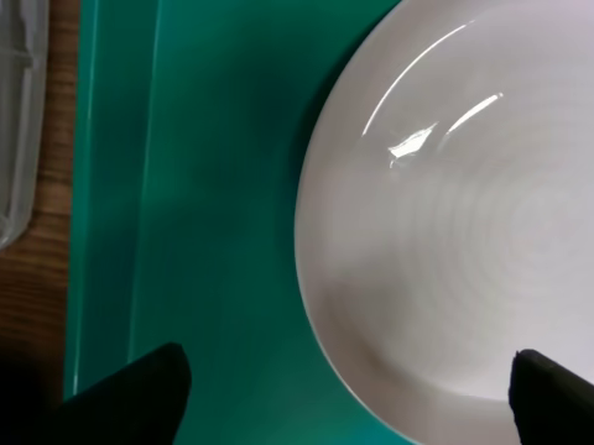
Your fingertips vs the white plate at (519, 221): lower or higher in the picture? Lower.
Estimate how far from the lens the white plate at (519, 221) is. 6.0 in.
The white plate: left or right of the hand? Right.
